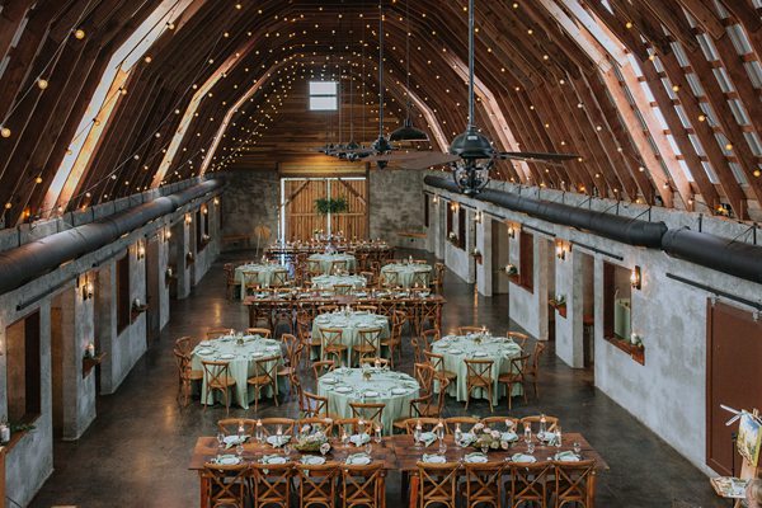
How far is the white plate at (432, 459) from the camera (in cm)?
945.3
